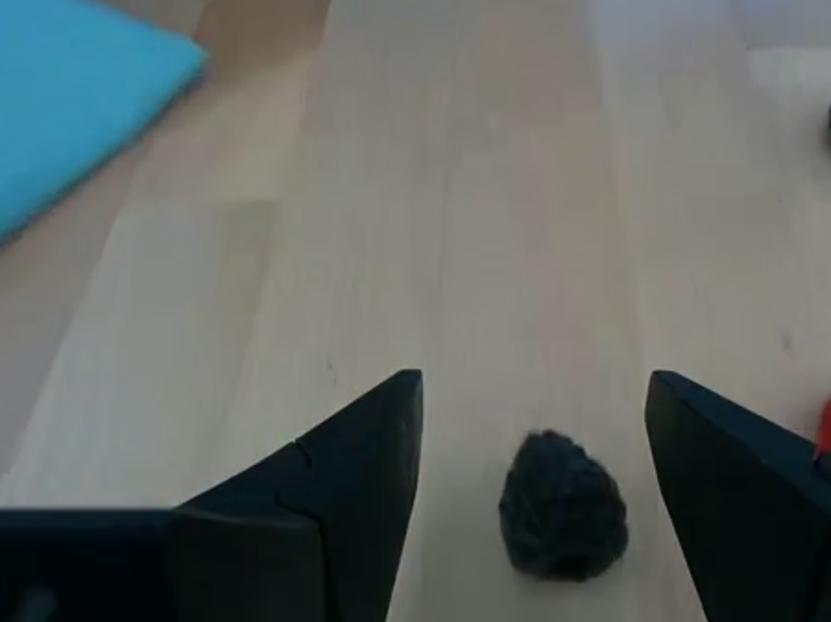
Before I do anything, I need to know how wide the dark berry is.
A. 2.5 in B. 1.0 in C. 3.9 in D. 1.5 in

B

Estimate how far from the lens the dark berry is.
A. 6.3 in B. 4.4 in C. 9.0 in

B

